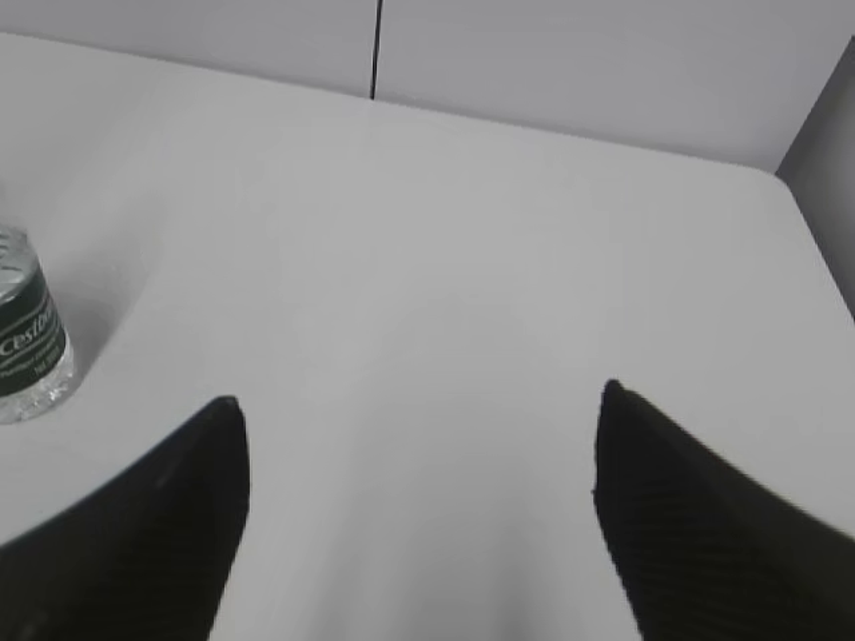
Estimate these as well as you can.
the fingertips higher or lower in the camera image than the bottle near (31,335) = lower
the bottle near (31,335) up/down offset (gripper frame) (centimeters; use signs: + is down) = 6.6
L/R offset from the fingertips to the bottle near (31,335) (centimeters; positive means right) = -17.4
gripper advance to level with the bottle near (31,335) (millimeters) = 168
